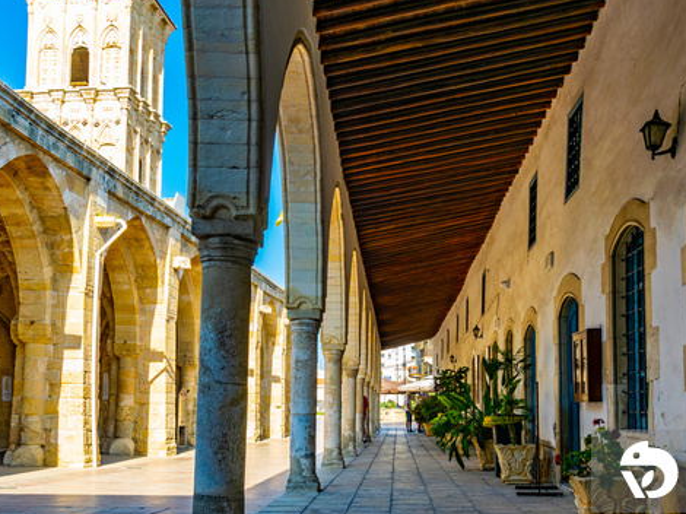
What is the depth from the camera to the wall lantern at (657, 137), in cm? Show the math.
Edge pixels: (653, 114), (674, 159)
True size across the line of sight ≈ 36.7 cm
Apparent size = √((674 − 653)² + (159 − 114)²) = 50 px
Focal length ≈ 870 px
Depth = focal length × true size / apparent size = 870 × 36.7 / 50 = 638.6 cm
